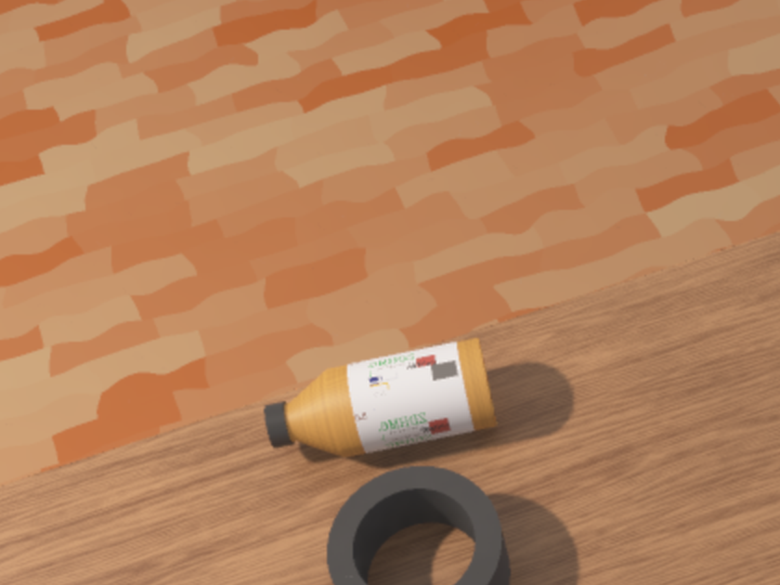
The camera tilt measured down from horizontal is 52 degrees.
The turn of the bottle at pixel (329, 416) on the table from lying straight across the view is 7 degrees.
